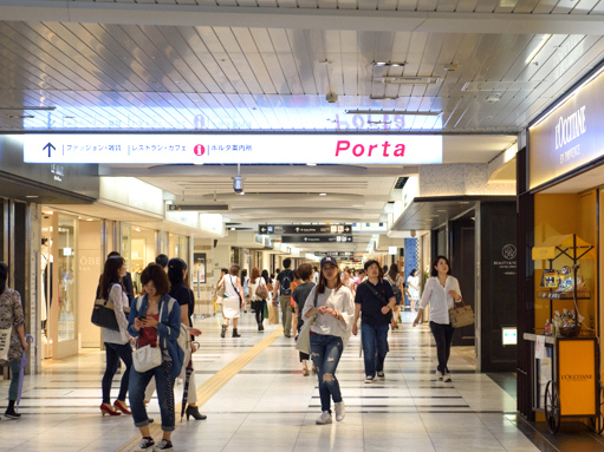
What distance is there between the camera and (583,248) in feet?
25.6

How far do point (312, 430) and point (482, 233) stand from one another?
5.52 m

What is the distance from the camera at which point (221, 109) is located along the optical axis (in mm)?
8036

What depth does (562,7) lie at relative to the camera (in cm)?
476

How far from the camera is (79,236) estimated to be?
16635 millimetres

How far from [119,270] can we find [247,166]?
461 cm

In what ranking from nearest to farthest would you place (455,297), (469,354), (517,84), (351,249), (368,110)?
(517,84)
(368,110)
(455,297)
(469,354)
(351,249)

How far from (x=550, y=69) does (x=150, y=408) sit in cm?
536

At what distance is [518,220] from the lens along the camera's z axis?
8659 mm

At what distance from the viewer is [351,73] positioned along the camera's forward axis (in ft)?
21.3

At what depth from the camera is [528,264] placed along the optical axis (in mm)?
8343

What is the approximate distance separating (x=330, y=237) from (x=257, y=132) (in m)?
27.4

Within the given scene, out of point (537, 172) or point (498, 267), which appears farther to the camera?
point (498, 267)

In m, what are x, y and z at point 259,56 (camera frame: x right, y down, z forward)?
(-0.28, -1.15, 6.01)

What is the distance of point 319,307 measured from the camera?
7871 mm

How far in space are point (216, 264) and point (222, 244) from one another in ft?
4.30

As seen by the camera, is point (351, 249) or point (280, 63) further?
point (351, 249)

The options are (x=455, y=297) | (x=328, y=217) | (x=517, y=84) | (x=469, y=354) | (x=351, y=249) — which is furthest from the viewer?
(x=351, y=249)

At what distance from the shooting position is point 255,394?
33.0 feet

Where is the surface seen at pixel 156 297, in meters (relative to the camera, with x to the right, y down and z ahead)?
(-1.14, 0.57, 6.98)

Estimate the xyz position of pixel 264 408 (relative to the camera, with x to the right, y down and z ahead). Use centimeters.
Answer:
(-39, 188, 901)

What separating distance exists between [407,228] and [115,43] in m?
14.9

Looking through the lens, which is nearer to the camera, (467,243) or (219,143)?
(219,143)
